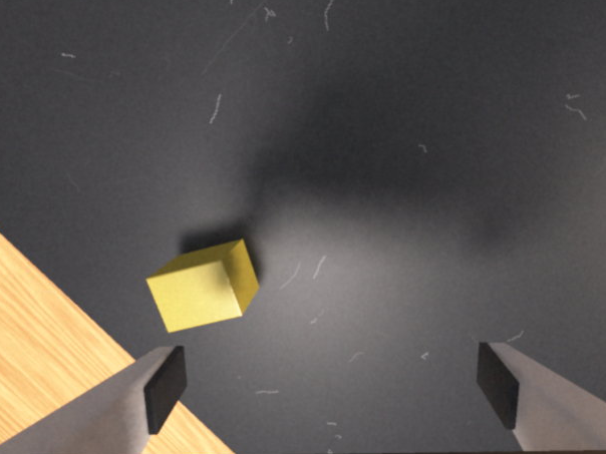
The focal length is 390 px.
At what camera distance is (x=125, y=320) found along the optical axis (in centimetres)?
18.4

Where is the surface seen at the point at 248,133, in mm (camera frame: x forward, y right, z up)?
(154, -21, 36)

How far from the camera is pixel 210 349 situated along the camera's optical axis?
0.182m

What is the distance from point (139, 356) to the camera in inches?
7.42

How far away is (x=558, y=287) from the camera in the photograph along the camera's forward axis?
15.2cm

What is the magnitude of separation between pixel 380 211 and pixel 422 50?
0.199 feet

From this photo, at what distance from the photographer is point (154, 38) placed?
150mm

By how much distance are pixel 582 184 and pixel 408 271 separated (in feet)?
0.239

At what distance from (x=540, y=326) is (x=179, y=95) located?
0.564 feet

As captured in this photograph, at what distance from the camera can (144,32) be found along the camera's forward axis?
5.92 inches

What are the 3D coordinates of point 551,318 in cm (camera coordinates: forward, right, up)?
(15.5, 10.3, -3.8)

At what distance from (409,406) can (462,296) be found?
0.190 feet

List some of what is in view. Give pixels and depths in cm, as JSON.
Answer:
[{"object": "block", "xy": [204, 286], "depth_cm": 14.4}]

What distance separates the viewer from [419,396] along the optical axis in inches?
6.83

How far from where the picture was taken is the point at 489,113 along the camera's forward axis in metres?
0.139
